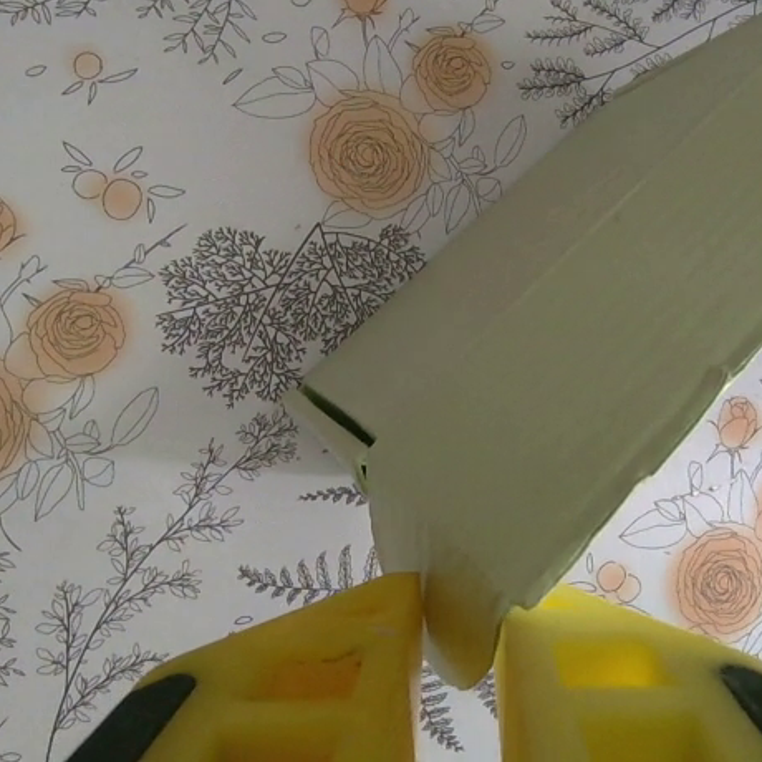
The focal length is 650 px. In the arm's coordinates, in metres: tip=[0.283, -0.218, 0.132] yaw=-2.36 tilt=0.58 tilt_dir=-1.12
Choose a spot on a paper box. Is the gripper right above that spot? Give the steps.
Paper box: pixel (623, 299)
Going straight down, the gripper lands at: (458, 601)
Gap right in the image ≈ 0.027 m
Gap up in the image ≈ 0.045 m
Image right, in the arm's axes = (cos(yaw), sin(yaw)) = (cos(-2.36), sin(-2.36)) = (-0.710, -0.704)
Image up, in the arm's axes = (-sin(yaw), cos(yaw)) = (0.704, -0.710)
Move = gap right * image right + gap up * image up = 0.027 * (-0.710, -0.704) + 0.045 * (0.704, -0.710) = (0.013, -0.051) m
New position = tip + move = (0.283, -0.218) + (0.013, -0.051) = (0.296, -0.269) m
Distance to move = sqrt(0.013^2 + (-0.051)^2) = 0.053 m
Lined up (within 0.02 m)? 0.053 >= 0.02, so no
